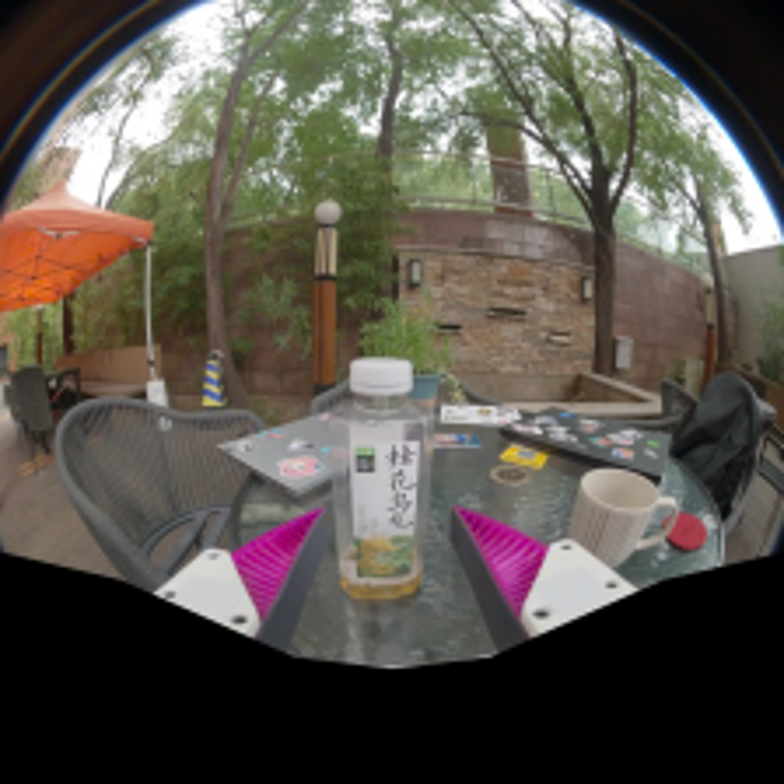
**Question:** Measure the width of the bottle from the image.
A) 0.064 m
B) 0.042 m
**Answer:** A

**Question:** Along the viewing direction, how far away is the bottle?
A) 0.395 m
B) 0.188 m
C) 1.742 m
D) 0.830 m
**Answer:** B

**Question:** Give me the depth of the white mug.
A) 0.319 m
B) 0.064 m
C) 0.187 m
D) 0.110 m
**Answer:** C

